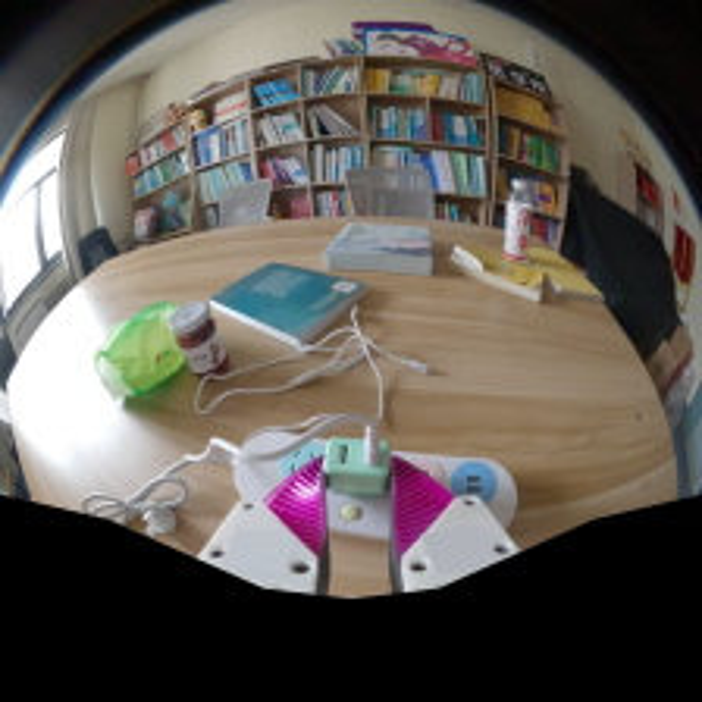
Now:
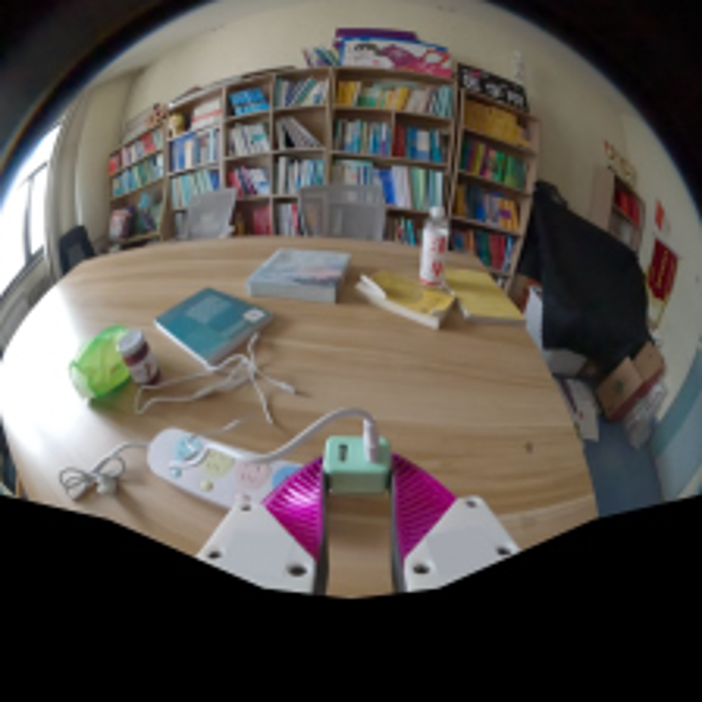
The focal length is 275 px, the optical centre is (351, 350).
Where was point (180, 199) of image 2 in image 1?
[210, 193]
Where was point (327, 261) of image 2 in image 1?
[409, 234]
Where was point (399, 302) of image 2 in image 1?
[497, 274]
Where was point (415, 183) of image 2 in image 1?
[457, 167]
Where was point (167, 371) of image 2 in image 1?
[239, 356]
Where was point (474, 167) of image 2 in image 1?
[512, 151]
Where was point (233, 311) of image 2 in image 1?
[316, 284]
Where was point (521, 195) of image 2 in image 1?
[558, 180]
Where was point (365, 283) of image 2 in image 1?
[458, 255]
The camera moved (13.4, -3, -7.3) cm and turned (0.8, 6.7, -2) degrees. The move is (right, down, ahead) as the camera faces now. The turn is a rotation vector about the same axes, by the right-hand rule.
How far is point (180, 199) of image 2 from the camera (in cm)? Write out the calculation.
In image 1: (210, 193)
Lens distortion: too large to triangulate
Depth ≈ 168.3 cm
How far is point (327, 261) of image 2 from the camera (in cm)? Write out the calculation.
In image 1: (409, 234)
Lens distortion: too large to triangulate
Depth ≈ 67.4 cm
